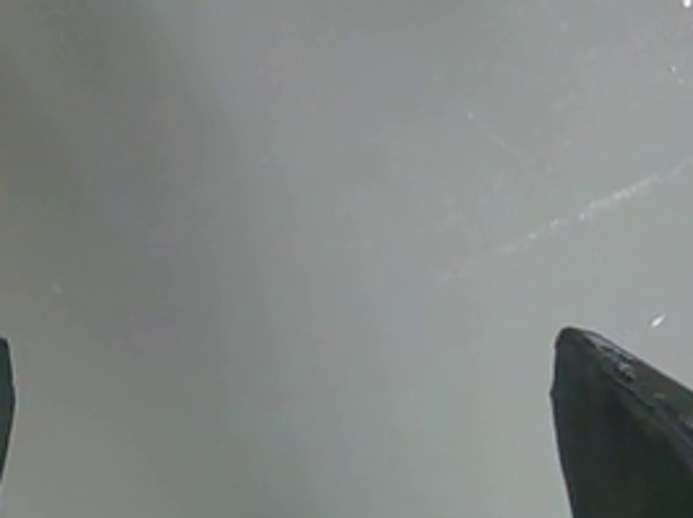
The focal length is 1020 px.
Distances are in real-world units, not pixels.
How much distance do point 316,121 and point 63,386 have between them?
0.396ft

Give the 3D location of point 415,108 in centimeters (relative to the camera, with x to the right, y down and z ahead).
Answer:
(1.9, -4.2, 28.6)

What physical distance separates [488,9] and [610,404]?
0.173 m

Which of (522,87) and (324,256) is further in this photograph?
(324,256)

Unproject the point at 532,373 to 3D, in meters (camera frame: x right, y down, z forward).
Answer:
(0.056, 0.035, 0.317)

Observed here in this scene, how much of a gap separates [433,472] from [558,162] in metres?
0.109

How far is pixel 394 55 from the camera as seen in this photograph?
28.0 centimetres

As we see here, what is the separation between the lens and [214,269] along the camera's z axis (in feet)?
1.006

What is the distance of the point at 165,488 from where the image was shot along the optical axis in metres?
0.337

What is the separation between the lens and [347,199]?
297 mm

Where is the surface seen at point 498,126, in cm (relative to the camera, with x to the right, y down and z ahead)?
(4.2, -3.7, 28.7)

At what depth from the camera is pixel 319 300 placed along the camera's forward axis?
0.310 m

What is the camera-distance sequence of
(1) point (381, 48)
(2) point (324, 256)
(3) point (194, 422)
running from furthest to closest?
(3) point (194, 422), (2) point (324, 256), (1) point (381, 48)

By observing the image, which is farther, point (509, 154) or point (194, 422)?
point (194, 422)

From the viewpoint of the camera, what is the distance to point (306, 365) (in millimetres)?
318

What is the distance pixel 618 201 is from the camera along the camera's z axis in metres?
0.295

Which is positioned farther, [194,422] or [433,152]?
[194,422]

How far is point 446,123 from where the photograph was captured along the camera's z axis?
0.942 feet

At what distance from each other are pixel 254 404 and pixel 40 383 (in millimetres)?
69

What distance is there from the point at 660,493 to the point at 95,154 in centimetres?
22.0

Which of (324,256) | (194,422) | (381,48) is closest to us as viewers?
(381,48)

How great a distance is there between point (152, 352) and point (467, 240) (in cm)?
10.4

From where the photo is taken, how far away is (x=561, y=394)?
0.480ft
